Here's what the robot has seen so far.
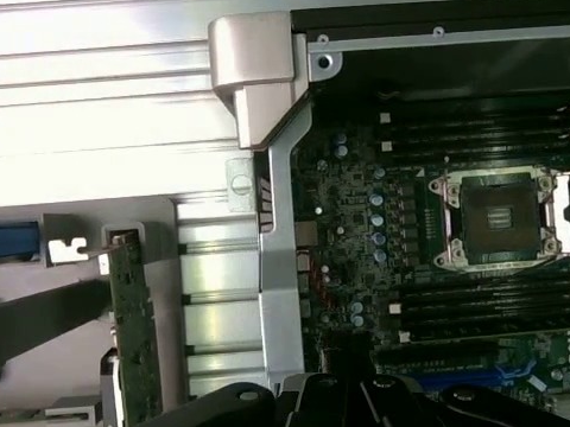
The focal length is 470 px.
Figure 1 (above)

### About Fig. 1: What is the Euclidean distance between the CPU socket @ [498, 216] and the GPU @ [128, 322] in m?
0.267 m

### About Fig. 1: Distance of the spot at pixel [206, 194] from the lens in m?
0.371 m

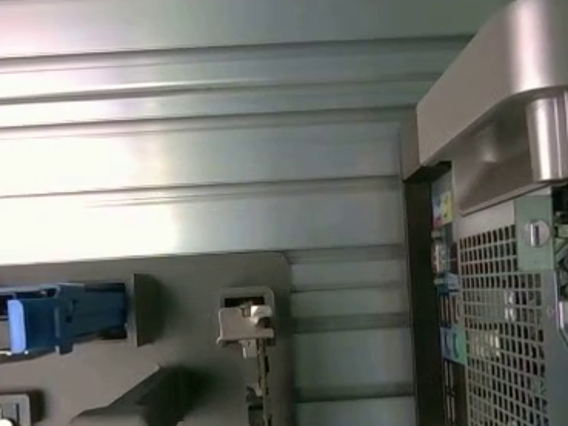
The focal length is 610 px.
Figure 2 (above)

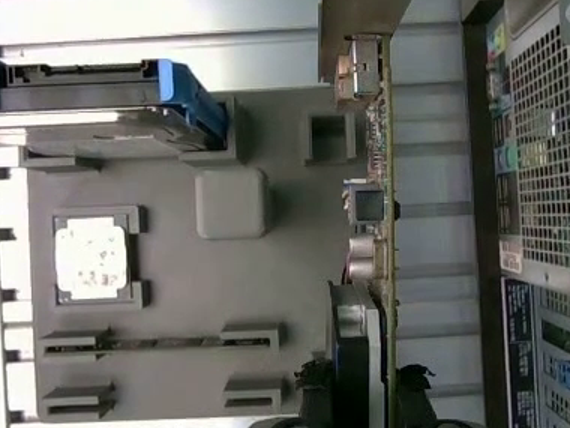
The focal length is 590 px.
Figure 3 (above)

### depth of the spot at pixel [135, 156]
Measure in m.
0.373 m

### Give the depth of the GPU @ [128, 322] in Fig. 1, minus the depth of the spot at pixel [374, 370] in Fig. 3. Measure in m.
0.160 m

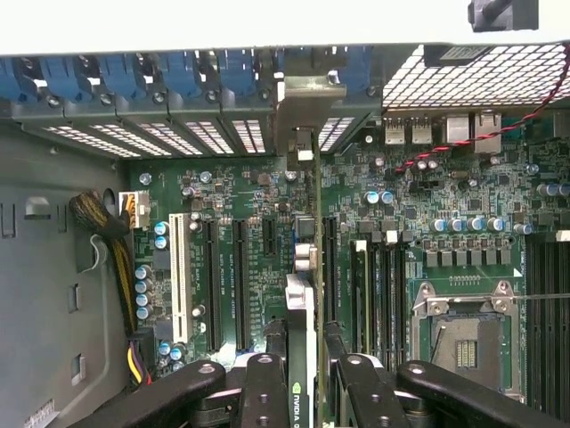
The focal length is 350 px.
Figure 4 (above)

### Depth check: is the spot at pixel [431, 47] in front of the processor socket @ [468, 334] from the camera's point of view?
Yep

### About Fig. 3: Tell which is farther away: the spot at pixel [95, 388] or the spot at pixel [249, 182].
The spot at pixel [95, 388]

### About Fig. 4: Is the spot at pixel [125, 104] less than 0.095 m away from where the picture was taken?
Nope

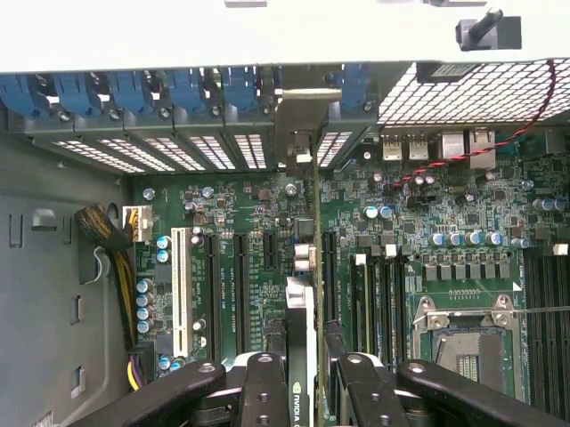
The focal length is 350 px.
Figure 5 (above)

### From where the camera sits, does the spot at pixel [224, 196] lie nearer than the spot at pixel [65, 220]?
Nope

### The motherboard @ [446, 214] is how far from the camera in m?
0.250 m

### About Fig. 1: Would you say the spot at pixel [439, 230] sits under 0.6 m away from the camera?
Yep

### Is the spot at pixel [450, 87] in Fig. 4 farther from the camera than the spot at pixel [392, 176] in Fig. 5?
Nope

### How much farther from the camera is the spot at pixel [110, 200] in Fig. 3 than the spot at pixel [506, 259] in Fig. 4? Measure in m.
0.146 m

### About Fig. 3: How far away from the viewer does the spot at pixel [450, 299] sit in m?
0.382 m

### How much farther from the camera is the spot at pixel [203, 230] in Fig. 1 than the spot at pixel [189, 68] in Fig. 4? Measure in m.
0.251 m

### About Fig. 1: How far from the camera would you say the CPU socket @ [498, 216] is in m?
0.336 m

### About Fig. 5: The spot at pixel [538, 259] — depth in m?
0.247 m

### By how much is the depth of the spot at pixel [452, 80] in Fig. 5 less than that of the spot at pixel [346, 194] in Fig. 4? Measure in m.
0.121 m

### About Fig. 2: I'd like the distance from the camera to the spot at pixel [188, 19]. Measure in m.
0.362 m

